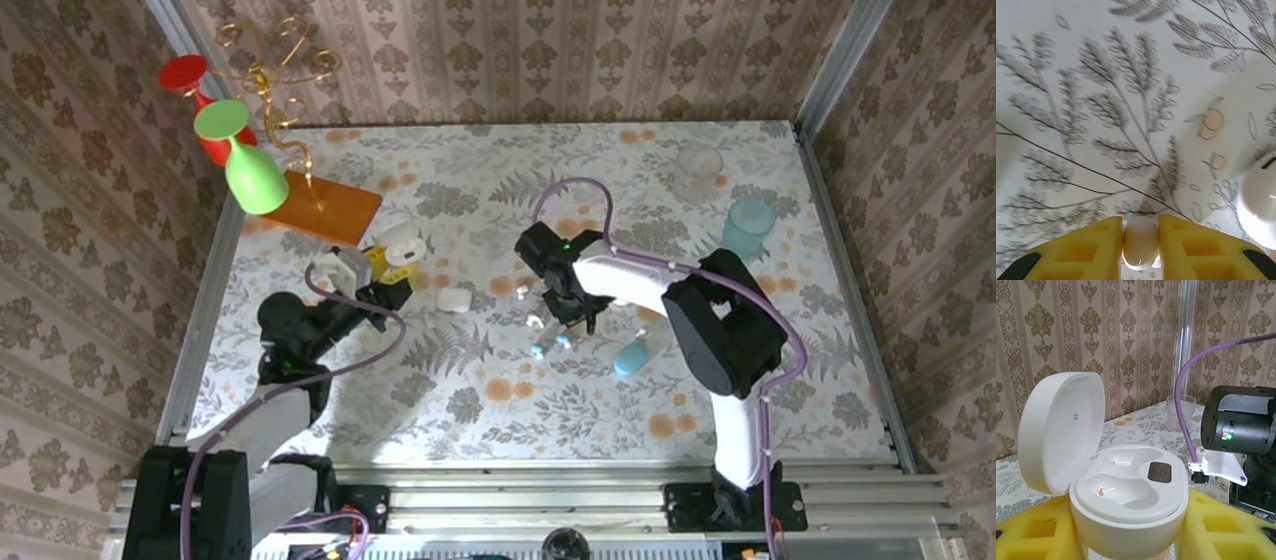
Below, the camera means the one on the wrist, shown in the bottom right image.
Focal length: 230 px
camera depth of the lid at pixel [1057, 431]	8 centimetres
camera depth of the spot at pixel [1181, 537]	7 centimetres
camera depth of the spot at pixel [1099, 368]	66 centimetres
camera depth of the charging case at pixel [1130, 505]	7 centimetres
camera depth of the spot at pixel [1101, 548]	6 centimetres
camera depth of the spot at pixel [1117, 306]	65 centimetres
